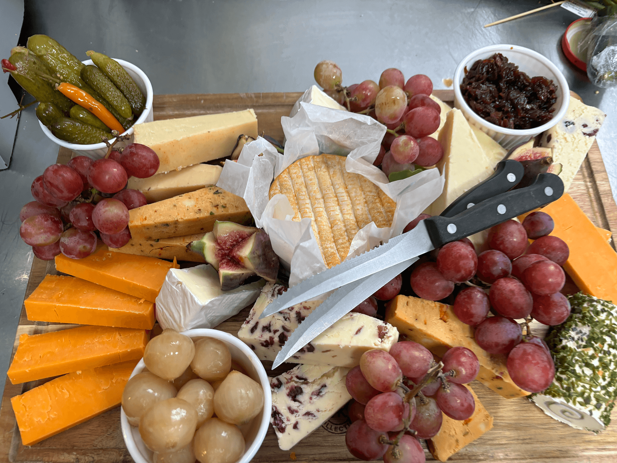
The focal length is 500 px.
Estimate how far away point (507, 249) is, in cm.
32.5
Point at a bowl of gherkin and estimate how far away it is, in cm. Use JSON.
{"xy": [80, 93], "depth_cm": 35.6}
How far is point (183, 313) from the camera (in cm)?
31.5
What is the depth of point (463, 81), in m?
0.398
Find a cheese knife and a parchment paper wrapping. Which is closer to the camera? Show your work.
Cheese knife: at (427, 237), depth ≈ 31.8 cm
Parchment paper wrapping: at (318, 141), depth ≈ 37.1 cm
Compare the depths: 31.8 < 37.1
Closer to the camera: cheese knife
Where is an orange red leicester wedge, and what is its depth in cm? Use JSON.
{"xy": [74, 350], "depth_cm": 33.0}
